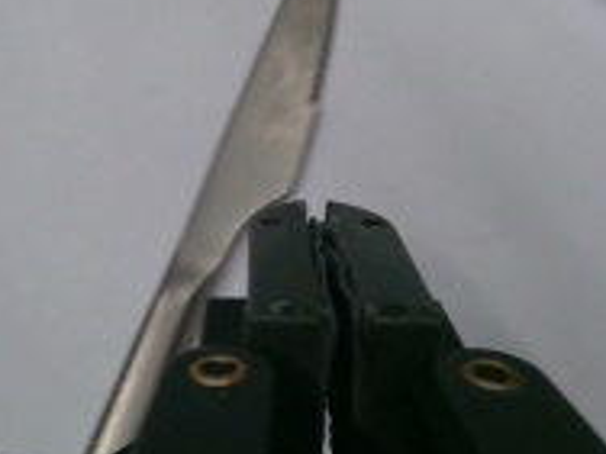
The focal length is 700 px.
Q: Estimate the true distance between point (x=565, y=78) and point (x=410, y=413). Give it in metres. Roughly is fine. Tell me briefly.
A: As the crow flies, point (x=565, y=78) to point (x=410, y=413) is 0.13 m.
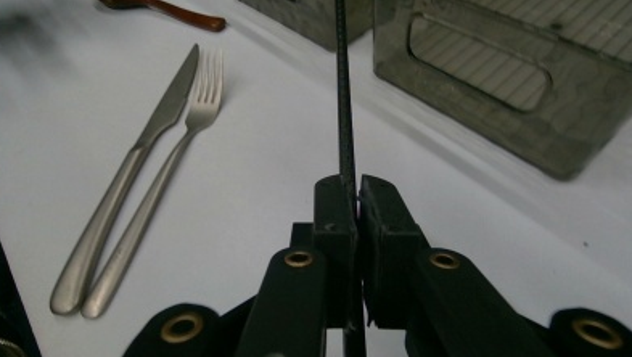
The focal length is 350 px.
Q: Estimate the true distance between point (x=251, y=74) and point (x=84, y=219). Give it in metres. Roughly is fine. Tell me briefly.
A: As the crow flies, point (x=251, y=74) to point (x=84, y=219) is 0.15 m.
